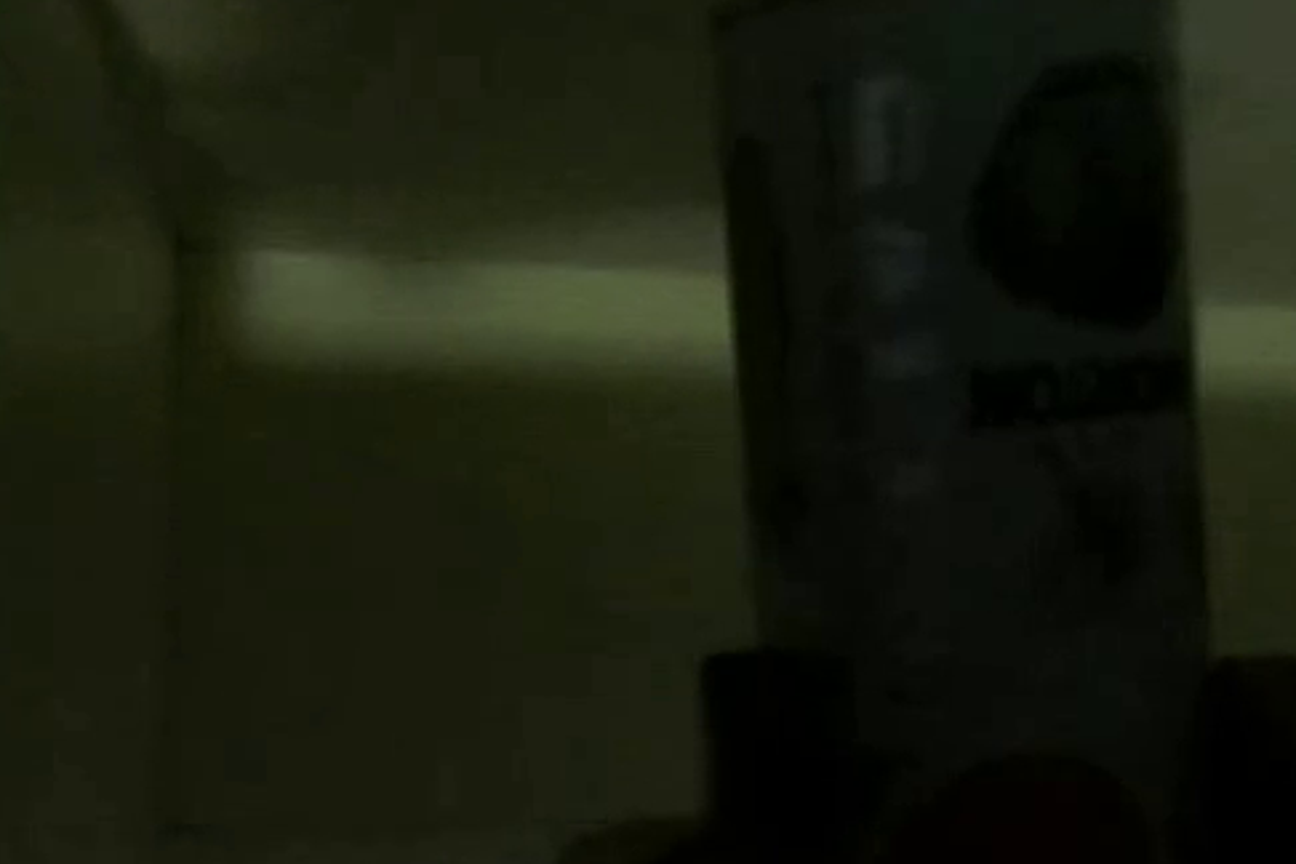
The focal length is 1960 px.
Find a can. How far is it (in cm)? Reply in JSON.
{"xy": [953, 140], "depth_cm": 15.3}
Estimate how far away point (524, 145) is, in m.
0.38
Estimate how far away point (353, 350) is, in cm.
56.8
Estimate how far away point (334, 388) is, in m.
0.57
